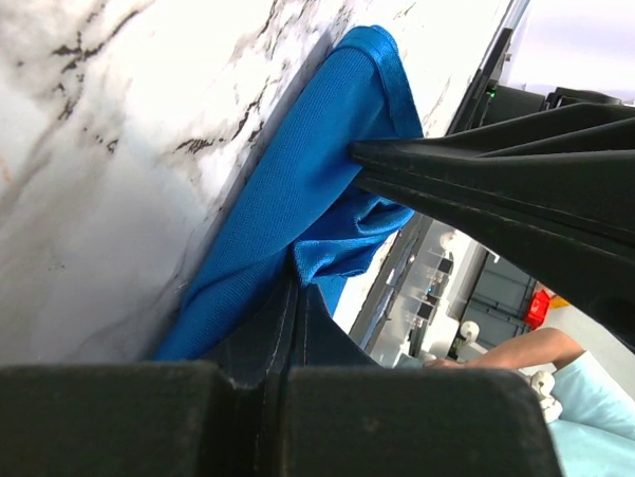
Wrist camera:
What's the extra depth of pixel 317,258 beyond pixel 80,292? About 6.1 centimetres.
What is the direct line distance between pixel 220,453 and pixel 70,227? About 4.5 centimetres.
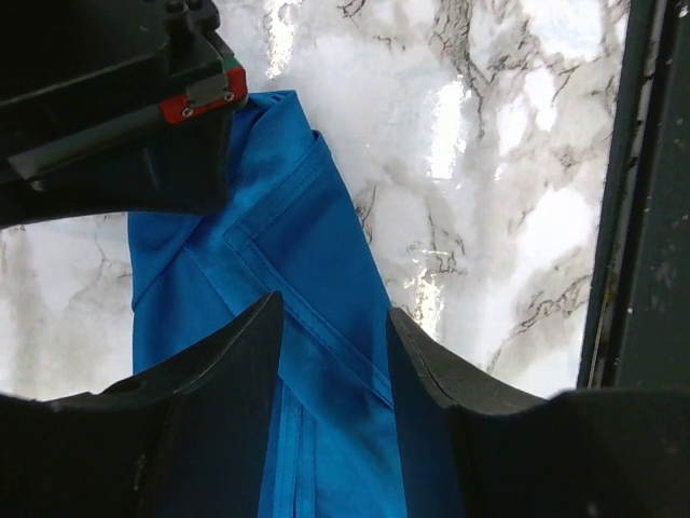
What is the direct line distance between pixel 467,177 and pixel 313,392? About 11.6 centimetres.
